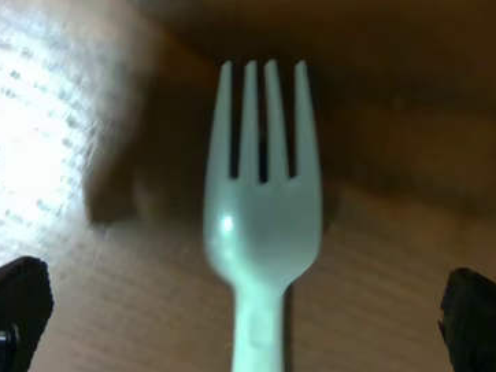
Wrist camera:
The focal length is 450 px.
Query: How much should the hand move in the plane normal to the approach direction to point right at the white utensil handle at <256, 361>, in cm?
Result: Right 0.4 cm and down 3.7 cm
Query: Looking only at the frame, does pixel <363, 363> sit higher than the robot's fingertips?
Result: No
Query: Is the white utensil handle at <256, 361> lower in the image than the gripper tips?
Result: Yes
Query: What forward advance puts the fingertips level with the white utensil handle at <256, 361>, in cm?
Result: About 1.4 cm
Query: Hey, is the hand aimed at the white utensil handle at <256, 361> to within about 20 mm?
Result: No
